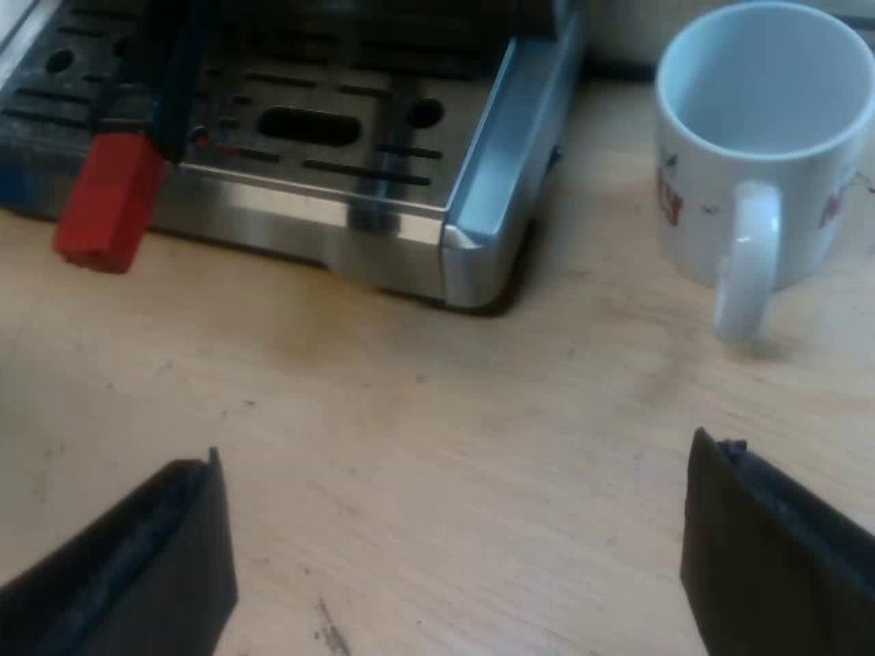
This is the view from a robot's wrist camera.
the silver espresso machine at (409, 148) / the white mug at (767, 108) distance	16.0cm.
